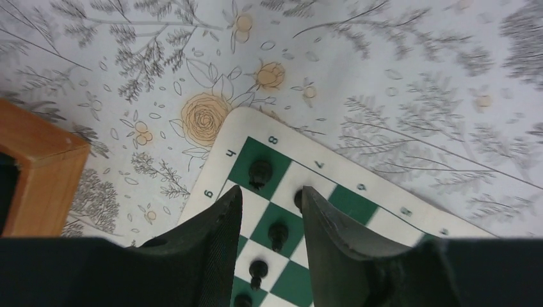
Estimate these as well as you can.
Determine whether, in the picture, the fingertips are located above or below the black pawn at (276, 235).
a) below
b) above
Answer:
b
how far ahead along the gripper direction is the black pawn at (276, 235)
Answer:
7 mm
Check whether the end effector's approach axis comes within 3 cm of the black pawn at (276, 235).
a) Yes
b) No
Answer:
b
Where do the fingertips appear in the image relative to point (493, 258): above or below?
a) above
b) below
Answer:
a
